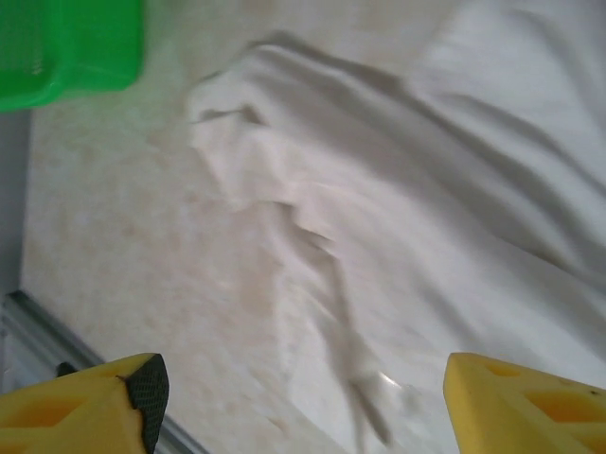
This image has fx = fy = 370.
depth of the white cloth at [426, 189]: 21.8 cm
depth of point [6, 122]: 57.9 cm
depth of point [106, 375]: 7.8 cm
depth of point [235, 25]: 34.0 cm
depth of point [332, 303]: 29.6 cm
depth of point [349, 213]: 25.4 cm
